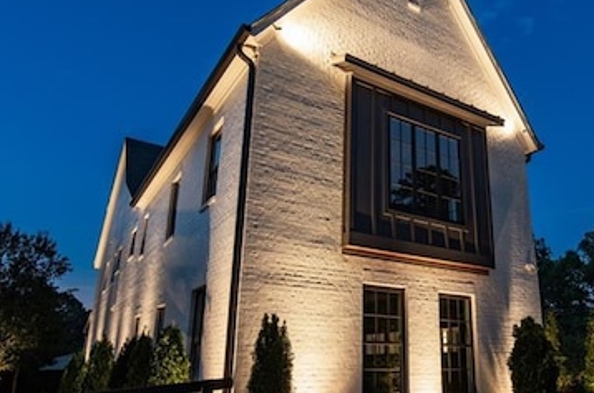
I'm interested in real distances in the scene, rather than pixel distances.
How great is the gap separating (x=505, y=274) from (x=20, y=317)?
2195 cm

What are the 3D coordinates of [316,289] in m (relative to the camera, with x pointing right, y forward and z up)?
(0.35, 7.26, -1.55)

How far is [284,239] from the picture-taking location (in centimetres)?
726

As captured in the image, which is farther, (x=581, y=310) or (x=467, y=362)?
(x=581, y=310)

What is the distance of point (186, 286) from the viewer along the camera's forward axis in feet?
31.0

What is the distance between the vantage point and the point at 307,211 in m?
7.60

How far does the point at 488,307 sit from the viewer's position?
28.7ft

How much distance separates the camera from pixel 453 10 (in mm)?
10951

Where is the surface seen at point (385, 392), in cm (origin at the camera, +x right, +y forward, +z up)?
(158, 739, -346)

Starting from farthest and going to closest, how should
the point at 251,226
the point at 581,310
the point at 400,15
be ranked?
the point at 581,310, the point at 400,15, the point at 251,226

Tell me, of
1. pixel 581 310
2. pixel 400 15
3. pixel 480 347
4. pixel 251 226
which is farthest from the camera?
pixel 581 310

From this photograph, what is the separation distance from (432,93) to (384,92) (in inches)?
44.5

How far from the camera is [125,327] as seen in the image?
14.5 m

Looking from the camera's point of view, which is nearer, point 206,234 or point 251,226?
point 251,226

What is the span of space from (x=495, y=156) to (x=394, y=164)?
10.9ft

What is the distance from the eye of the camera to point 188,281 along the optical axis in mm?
9387

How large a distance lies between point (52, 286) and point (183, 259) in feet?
59.3

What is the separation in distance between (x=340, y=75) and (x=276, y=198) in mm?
2975

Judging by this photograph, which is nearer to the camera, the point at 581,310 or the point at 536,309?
the point at 536,309

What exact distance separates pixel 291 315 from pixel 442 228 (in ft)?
12.3

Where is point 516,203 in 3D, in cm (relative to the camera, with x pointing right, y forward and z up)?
(545, 1018, -15)

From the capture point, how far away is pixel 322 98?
27.5 ft

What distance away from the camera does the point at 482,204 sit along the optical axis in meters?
9.42
